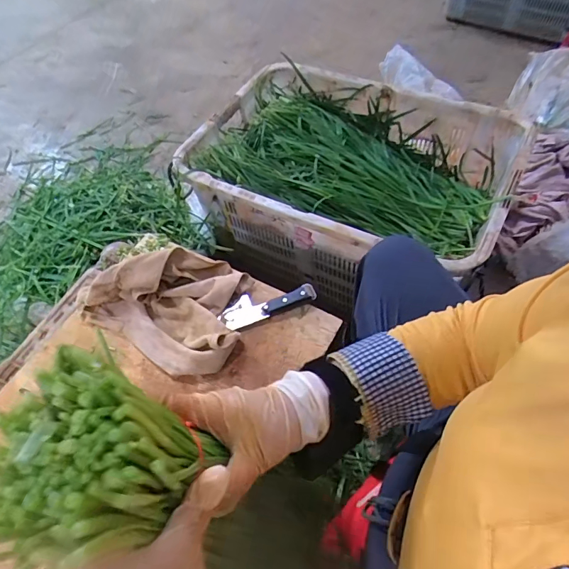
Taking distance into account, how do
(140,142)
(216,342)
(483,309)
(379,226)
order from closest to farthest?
(483,309) < (216,342) < (379,226) < (140,142)

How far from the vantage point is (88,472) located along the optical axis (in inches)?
7.51

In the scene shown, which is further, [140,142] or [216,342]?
[140,142]

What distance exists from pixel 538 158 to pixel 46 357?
51.15 inches

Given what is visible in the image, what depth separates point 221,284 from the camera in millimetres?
661

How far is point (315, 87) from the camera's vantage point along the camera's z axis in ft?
3.539

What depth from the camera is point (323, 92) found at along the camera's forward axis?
1.087 metres

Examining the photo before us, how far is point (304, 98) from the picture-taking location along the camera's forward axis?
104.5 cm

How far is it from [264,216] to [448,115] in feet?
1.756

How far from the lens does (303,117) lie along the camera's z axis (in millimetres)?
1011

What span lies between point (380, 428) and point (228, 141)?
0.760 metres

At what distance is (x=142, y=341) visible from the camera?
0.620 meters

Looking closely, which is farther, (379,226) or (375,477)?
(379,226)

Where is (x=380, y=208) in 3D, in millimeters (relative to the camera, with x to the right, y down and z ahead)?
(211, -167, 898)

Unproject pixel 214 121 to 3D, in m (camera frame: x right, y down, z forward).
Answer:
(-0.164, -0.382, 0.961)

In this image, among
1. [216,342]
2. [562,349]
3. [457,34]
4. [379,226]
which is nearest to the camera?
[562,349]

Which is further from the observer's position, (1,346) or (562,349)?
(1,346)

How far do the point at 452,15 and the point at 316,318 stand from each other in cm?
241.5

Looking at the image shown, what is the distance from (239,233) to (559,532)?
33.17 inches

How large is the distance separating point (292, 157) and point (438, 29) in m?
1.833

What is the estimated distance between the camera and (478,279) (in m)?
0.684

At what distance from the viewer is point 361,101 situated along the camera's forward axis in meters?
1.052

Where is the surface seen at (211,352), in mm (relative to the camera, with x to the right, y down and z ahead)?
(-104, 97, 584)
